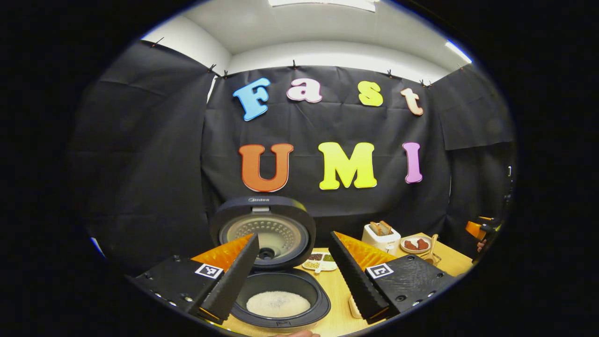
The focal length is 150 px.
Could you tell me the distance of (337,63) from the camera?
84.3 centimetres

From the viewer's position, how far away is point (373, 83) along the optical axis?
809 mm

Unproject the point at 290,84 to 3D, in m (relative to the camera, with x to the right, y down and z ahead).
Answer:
(-0.059, -0.650, 0.834)

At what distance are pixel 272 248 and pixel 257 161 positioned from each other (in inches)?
23.64

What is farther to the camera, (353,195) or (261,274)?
(353,195)

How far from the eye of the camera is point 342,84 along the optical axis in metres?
0.824

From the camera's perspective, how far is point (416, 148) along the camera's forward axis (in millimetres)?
753

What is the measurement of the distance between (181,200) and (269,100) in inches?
33.31

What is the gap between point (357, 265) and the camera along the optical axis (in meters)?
0.077

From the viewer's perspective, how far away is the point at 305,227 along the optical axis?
0.898 ft

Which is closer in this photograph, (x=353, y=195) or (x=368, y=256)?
(x=368, y=256)

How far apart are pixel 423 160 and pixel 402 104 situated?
48.0 cm

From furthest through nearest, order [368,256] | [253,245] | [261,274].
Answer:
1. [261,274]
2. [253,245]
3. [368,256]

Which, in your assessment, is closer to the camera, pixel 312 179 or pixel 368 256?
pixel 368 256

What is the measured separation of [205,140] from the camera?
30.53 inches

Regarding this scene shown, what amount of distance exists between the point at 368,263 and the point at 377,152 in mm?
868

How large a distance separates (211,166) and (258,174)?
300 mm

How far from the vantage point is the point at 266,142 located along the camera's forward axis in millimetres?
819

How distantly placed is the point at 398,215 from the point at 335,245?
0.924 meters

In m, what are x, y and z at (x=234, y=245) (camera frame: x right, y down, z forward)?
(-0.059, 0.077, 0.110)

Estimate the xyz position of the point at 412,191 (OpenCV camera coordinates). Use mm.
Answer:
(750, 159, 766)

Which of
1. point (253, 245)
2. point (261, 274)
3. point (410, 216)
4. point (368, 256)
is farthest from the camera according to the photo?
point (410, 216)

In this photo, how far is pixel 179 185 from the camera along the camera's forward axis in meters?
0.602
